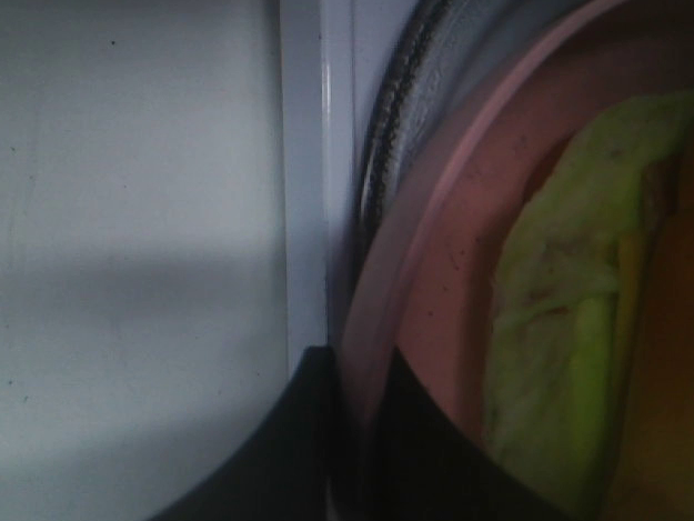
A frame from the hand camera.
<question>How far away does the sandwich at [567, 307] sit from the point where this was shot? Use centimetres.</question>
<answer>13.8 centimetres</answer>
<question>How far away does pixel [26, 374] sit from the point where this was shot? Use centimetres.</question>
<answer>15.3 centimetres</answer>
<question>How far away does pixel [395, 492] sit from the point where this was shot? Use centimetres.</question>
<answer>7.3 centimetres</answer>
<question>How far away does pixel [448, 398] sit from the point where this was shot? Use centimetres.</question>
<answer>14.0 centimetres</answer>
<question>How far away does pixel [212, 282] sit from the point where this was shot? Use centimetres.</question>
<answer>17.3 centimetres</answer>
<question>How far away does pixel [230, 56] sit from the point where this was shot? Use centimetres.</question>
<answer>16.9 centimetres</answer>
